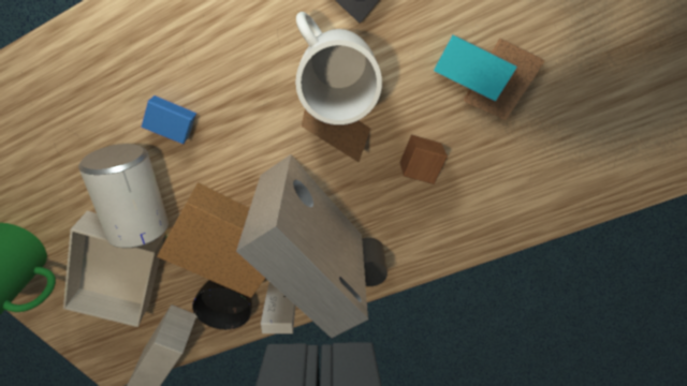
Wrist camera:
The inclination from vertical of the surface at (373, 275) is 90 degrees.
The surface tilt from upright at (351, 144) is 30 degrees.
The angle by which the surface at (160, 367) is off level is 0 degrees.
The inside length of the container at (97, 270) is 146 mm.
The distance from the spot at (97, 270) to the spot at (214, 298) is 173 mm.
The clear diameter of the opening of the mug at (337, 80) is 72 mm.
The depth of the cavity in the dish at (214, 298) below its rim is 28 mm.
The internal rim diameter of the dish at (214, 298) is 85 mm.
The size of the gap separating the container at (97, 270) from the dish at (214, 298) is 64 mm.
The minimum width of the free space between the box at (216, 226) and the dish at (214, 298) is 20 mm.
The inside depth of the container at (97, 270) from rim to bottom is 40 mm.
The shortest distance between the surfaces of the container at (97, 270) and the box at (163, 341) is 28 mm.
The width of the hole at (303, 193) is 38 mm.
